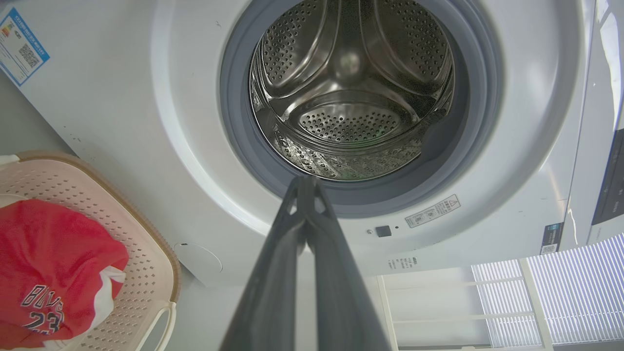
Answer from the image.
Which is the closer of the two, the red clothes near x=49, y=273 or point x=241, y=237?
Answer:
the red clothes near x=49, y=273
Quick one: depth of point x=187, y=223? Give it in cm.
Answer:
45.2 centimeters
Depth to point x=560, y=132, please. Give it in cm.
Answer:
26.0 centimeters
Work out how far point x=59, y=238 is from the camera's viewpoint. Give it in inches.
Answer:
11.9 inches
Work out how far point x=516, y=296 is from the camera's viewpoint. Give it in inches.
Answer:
71.6 inches
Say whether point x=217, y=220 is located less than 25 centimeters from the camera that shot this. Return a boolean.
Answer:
false
